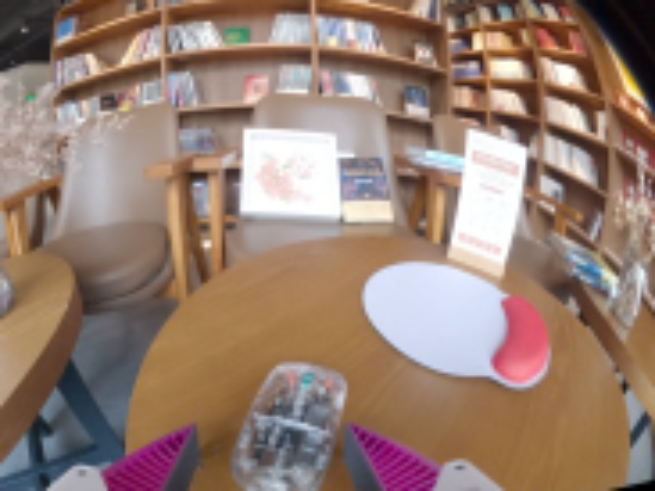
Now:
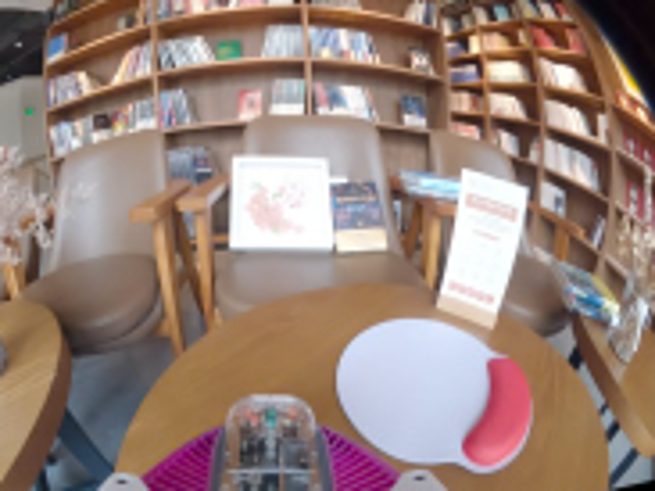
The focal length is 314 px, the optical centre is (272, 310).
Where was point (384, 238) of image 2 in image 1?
[390, 210]
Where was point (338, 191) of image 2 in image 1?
[345, 165]
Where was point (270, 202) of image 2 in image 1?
[280, 172]
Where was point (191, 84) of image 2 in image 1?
[198, 67]
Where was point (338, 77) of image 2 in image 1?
[344, 65]
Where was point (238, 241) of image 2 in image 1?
[248, 207]
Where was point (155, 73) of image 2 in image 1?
[163, 55]
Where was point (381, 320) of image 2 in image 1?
[397, 263]
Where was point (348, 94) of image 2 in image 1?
[353, 82]
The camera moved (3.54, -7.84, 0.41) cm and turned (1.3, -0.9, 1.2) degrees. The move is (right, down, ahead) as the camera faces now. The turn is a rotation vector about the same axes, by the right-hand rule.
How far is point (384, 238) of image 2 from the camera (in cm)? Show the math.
In image 1: (390, 210)
Lens distortion: too large to triangulate
Depth ≈ 87.2 cm
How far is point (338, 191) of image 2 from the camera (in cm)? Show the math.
In image 1: (345, 165)
Lens distortion: too large to triangulate
Depth ≈ 88.4 cm
